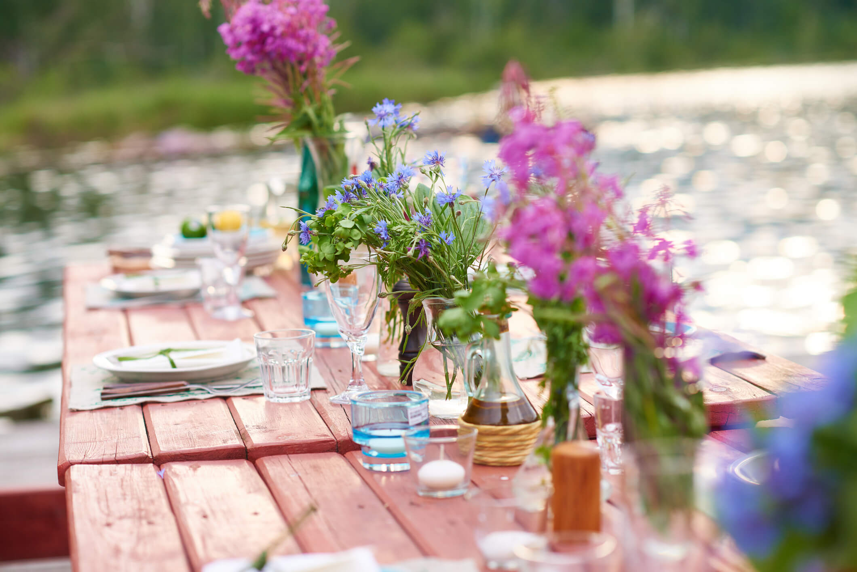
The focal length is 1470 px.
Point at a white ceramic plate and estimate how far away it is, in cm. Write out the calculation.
Pixel: (180, 359)
Edges: (96, 365), (255, 355)
Apparent span = sqrt((255 - 96)^2 + (365 - 355)^2) = 159 px
Actual span: about 25.1 cm
Depth = focal length * actual span / apparent span = 1470 * 25.1 / 159 = 232.1 cm
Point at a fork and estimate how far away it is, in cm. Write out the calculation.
Pixel: (168, 389)
Edges: (101, 391), (254, 386)
Apparent span = sqrt((254 - 101)^2 + (391 - 386)^2) = 153 px
Actual span: about 23.3 cm
Depth = focal length * actual span / apparent span = 1470 * 23.3 / 153 = 223.9 cm
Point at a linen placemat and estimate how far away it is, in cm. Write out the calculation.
Pixel: (99, 377)
Edges: (68, 392), (323, 382)
Apparent span = sqrt((323 - 68)^2 + (392 - 382)^2) = 255 px
Actual span: about 39.6 cm
Depth = focal length * actual span / apparent span = 1470 * 39.6 / 255 = 228.3 cm
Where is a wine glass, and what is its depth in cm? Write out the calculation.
Pixel: (354, 316)
Edges: (347, 403), (357, 255)
Apparent span = sqrt((357 - 347)^2 + (403 - 255)^2) = 148 px
Actual span: about 21.6 cm
Depth = focal length * actual span / apparent span = 1470 * 21.6 / 148 = 214.5 cm
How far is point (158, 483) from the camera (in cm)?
188.1
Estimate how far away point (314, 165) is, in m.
3.01
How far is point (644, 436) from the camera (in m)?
1.54
